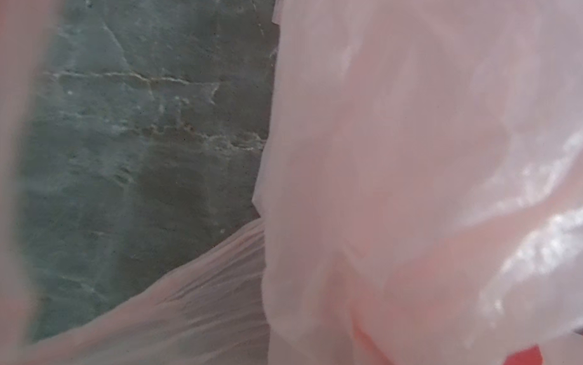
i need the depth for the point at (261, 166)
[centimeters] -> 13.3cm
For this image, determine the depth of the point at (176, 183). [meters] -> 0.128m
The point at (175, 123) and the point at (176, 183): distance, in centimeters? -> 1.5cm
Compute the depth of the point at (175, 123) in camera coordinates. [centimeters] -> 12.8cm
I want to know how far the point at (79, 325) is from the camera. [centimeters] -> 12.3cm
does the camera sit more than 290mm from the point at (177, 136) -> No
